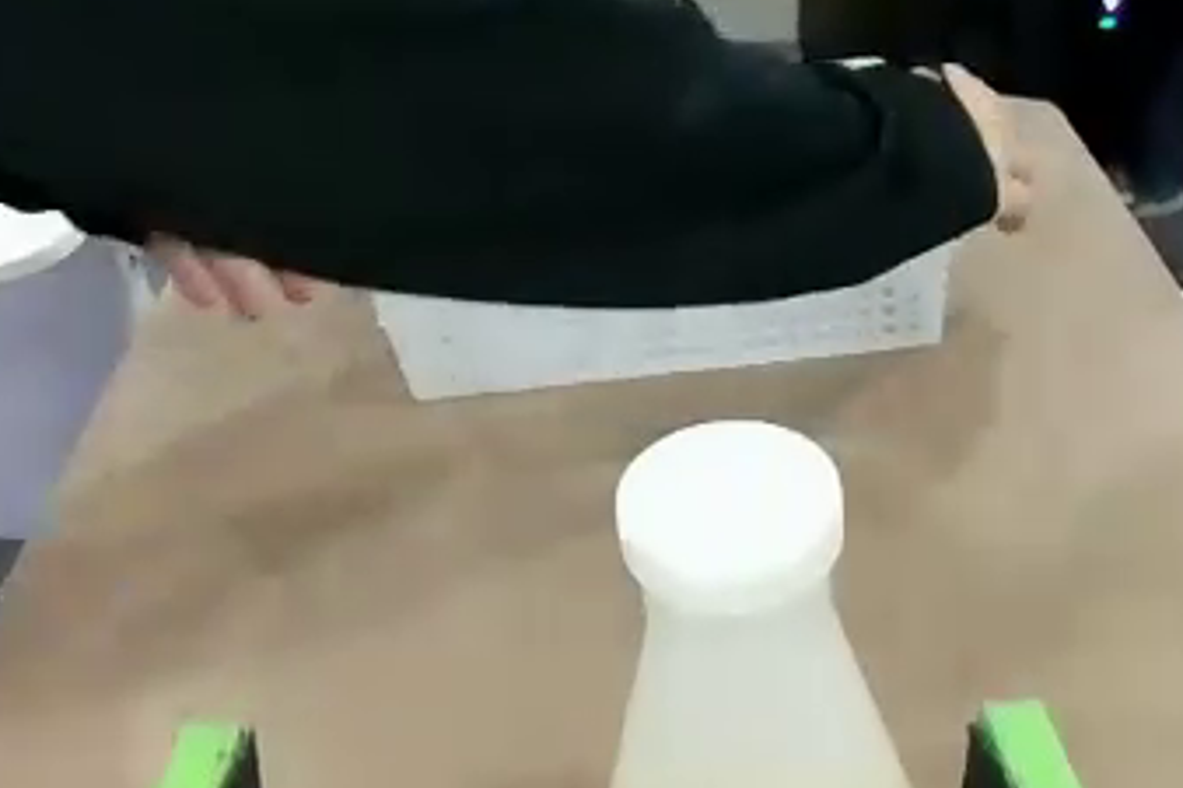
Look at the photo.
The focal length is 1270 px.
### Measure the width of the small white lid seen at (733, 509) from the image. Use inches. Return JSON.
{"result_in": 2.0}

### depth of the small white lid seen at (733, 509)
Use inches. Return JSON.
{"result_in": 11.1}

